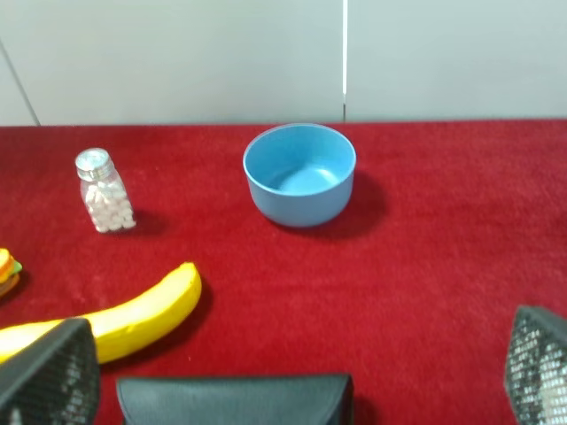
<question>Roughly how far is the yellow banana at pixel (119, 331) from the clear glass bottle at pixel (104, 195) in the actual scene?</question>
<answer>~0.150 meters</answer>
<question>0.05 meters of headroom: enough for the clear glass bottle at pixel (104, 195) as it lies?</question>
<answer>no</answer>
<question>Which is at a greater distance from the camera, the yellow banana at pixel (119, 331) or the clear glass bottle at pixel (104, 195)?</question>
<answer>the clear glass bottle</answer>
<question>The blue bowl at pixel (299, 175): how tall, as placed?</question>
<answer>~0.056 meters</answer>
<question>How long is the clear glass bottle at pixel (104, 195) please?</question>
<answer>~0.089 meters</answer>
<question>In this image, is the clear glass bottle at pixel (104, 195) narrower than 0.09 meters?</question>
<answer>yes</answer>
